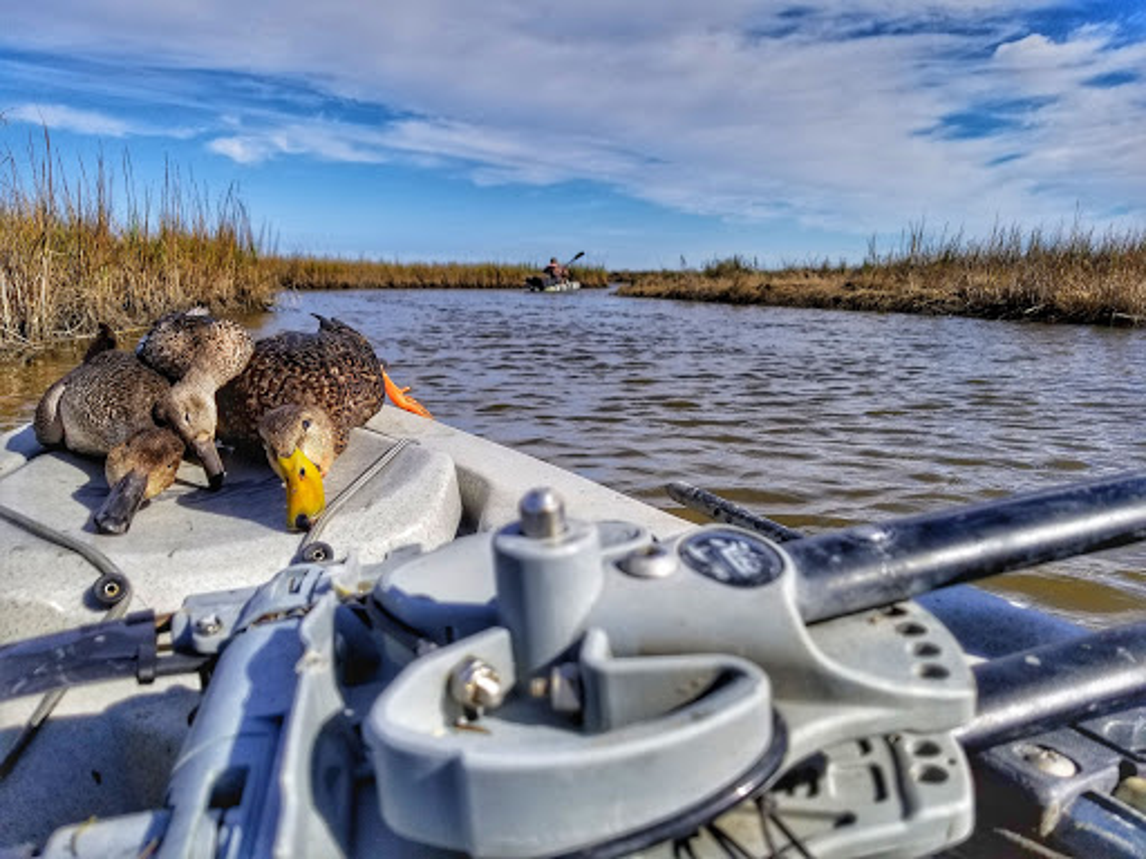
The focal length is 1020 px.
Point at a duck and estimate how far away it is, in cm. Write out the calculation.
Position in the image: (307, 406)
Opposite edges: (287, 529), (352, 329)
Size in pixels = √((352 - 287)² + (529 - 329)²) = 210 px
Physical size ≈ 23.0 cm
Distance = focal length × physical size / size in pixels = 1020 × 23.0 / 210 = 111.7 cm
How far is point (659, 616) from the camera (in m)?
0.494
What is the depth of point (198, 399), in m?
1.075
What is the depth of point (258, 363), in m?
1.138
